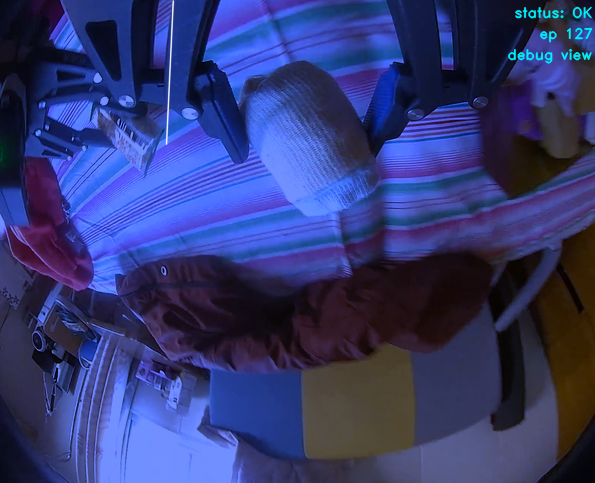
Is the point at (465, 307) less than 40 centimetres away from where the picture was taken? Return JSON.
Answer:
{"answer": true}
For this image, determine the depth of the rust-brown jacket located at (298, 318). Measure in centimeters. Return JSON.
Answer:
{"answer_cm": 29.7}
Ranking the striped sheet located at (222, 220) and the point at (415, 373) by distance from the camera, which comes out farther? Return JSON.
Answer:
{"answer": "point at (415, 373)"}
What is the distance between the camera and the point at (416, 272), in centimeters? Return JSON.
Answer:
{"answer_cm": 24.4}
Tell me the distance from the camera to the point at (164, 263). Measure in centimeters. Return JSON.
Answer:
{"answer_cm": 31.9}
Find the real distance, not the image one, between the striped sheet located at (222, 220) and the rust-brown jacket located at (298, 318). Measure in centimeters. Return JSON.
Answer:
{"answer_cm": 15.8}
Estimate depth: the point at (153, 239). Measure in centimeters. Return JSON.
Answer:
{"answer_cm": 29.8}
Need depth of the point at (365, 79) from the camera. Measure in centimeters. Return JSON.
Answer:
{"answer_cm": 14.7}
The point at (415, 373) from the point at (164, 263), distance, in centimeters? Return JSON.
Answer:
{"answer_cm": 78.4}
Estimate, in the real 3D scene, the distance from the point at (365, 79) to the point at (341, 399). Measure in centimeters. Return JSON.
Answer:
{"answer_cm": 81.9}
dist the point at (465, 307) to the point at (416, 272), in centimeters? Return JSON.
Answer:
{"answer_cm": 9.9}
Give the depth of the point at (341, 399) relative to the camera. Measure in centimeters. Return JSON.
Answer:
{"answer_cm": 63.0}
